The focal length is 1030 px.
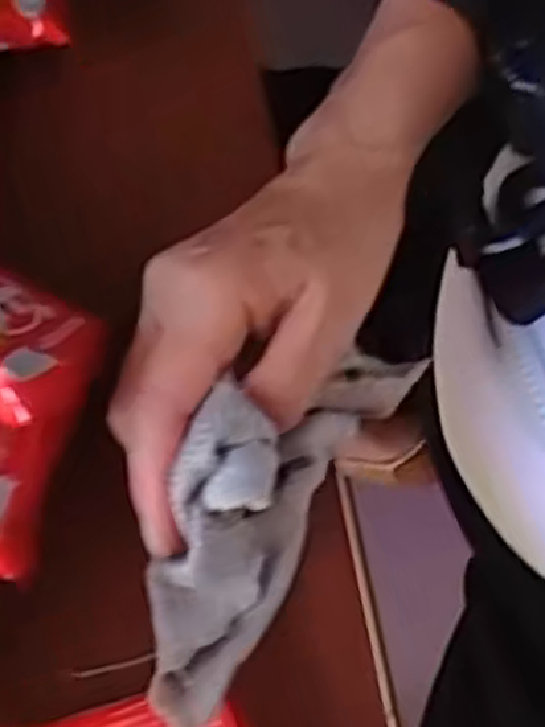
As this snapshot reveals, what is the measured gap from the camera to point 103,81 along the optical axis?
0.38 m

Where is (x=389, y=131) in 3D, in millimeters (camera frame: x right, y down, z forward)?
(38, -77, 359)

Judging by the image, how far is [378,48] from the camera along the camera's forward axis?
367 mm

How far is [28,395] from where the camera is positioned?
29.4cm

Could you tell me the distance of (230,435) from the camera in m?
0.30

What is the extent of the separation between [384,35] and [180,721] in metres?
0.24

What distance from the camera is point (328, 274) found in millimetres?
328

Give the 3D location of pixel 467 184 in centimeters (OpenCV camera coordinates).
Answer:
(7.3, -6.7, 40.8)

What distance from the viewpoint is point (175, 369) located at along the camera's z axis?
31.5 centimetres

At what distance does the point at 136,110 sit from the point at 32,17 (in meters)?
0.05

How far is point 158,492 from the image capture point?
31.4cm

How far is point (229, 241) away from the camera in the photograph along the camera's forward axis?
328 mm

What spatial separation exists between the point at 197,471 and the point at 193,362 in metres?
0.04

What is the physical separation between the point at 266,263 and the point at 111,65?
0.11 m

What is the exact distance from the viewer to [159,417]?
1.029 feet

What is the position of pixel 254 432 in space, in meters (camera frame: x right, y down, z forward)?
(-0.006, 0.021, 0.308)
